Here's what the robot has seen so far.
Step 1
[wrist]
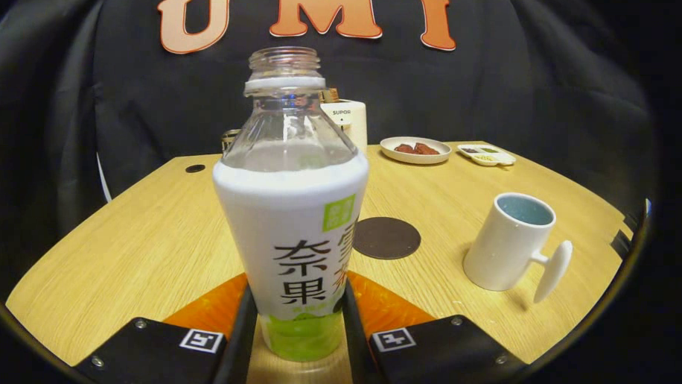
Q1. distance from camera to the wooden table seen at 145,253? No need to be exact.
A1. ~0.22 metres

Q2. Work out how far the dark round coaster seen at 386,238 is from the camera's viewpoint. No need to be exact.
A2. ~0.28 metres

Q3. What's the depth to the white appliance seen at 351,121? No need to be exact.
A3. ~0.42 metres

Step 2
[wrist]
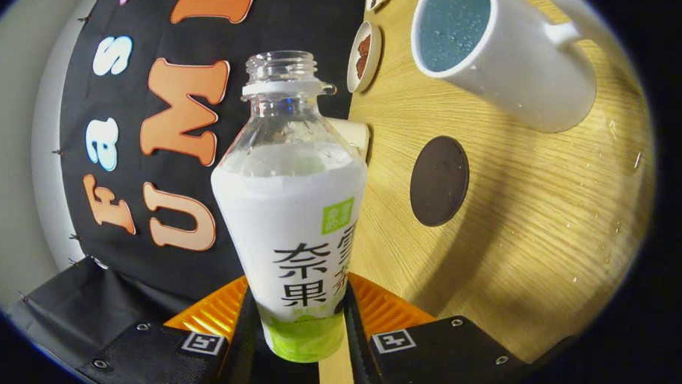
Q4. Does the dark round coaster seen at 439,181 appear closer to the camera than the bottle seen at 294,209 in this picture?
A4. no

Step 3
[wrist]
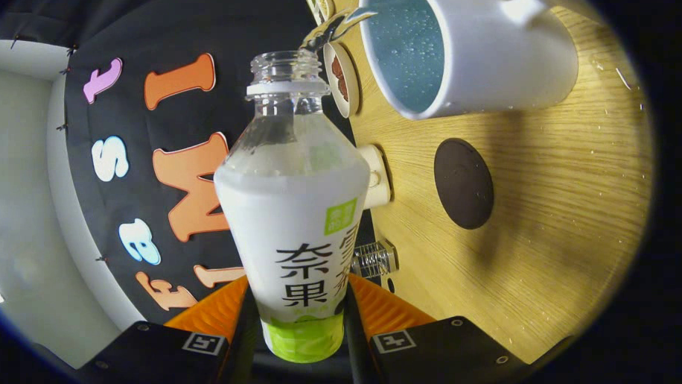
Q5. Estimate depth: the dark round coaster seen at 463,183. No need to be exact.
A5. ~0.24 metres

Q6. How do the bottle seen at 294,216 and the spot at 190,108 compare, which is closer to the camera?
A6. the bottle seen at 294,216

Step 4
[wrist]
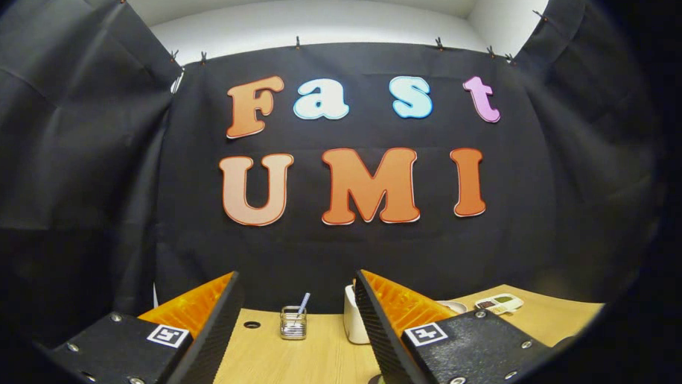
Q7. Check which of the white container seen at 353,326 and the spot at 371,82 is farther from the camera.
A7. the spot at 371,82

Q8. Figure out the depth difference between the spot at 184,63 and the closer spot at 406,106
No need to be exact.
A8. ~0.33 metres

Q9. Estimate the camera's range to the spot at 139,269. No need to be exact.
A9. ~0.64 metres

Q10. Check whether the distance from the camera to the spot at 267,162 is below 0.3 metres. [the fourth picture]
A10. no

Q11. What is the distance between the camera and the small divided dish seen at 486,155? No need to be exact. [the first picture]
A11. ~0.57 metres

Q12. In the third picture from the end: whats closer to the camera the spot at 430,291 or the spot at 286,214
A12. the spot at 286,214

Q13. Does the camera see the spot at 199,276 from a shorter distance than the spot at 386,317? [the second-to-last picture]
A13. no

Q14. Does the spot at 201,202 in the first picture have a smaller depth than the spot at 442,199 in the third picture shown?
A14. no

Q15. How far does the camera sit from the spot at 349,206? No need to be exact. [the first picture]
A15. ~0.08 metres

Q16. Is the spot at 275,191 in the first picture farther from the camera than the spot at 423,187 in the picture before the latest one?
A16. no

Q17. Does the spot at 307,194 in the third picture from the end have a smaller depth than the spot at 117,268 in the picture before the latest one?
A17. yes

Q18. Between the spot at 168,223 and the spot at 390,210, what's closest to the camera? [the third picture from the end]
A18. the spot at 390,210

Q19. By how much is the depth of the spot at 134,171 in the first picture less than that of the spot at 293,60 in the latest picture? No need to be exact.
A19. 0.35 metres

